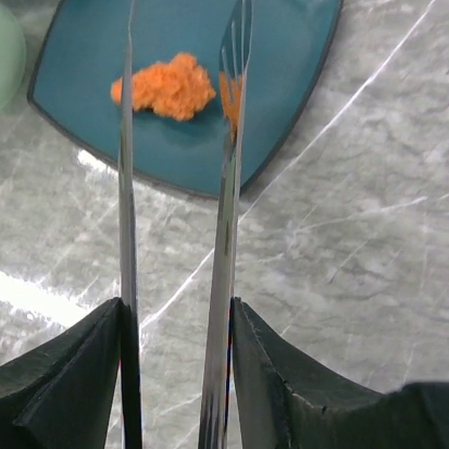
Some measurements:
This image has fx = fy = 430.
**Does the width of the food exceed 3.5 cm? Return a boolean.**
true

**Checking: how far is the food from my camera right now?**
27.6 cm

